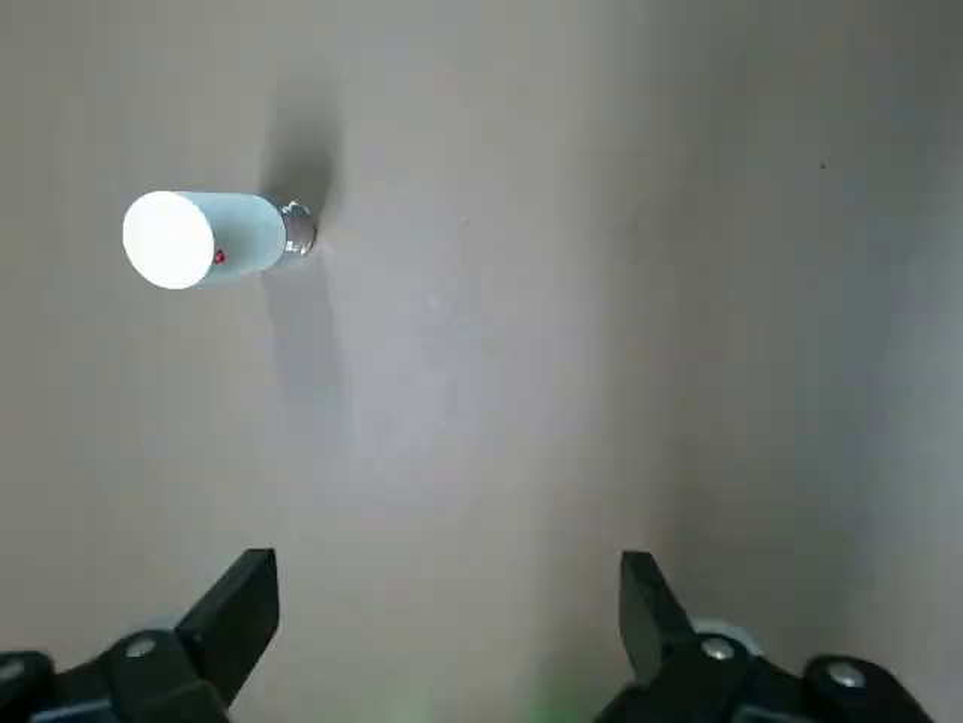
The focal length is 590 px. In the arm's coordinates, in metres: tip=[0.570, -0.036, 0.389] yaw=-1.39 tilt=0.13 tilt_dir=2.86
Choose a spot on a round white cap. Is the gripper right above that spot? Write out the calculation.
Round white cap: pixel (169, 237)
Where the gripper would land: (506, 324)
Offset right in the image: about -0.198 m
Offset up in the image: about 0.082 m
Image right, in the arm's axes = (cos(yaw), sin(yaw)) = (cos(-1.39), sin(-1.39)) = (0.180, -0.984)
Image up, in the arm's axes = (-sin(yaw), cos(yaw)) = (0.984, 0.180)
Move = offset right * image right + offset up * image up = -0.198 * (0.180, -0.984) + 0.082 * (0.984, 0.180) = (0.045, 0.210) m
Goal = tip + move = (0.570, -0.036) + (0.045, 0.210) = (0.615, 0.174) m
Length of the move = sqrt(0.045^2 + 0.210^2) = 0.215 m
Lined up (within 0.02 m)? 0.215 >= 0.02, so no
